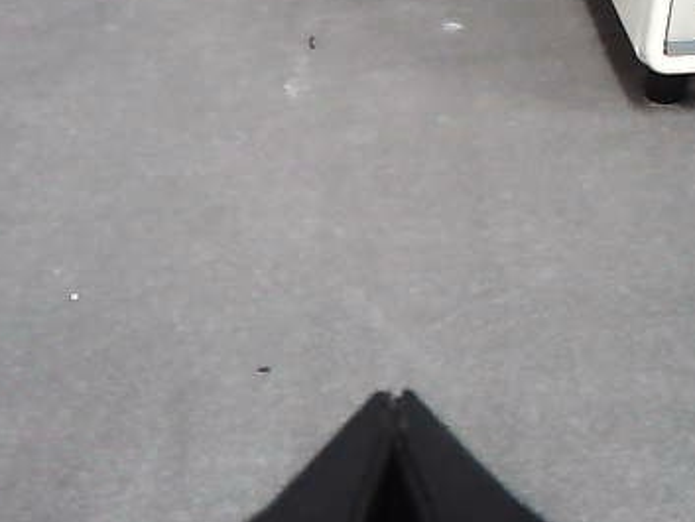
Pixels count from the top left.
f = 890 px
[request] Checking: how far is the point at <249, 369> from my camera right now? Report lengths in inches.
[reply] Looks like 11 in.
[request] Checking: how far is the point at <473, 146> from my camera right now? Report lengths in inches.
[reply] Looks like 15 in.
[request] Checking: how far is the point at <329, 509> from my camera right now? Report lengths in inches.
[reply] Looks like 4 in.
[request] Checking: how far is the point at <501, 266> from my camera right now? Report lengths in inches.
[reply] Looks like 12 in.
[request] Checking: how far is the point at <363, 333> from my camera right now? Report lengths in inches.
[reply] Looks like 12 in.
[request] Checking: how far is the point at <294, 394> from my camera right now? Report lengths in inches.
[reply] Looks like 11 in.
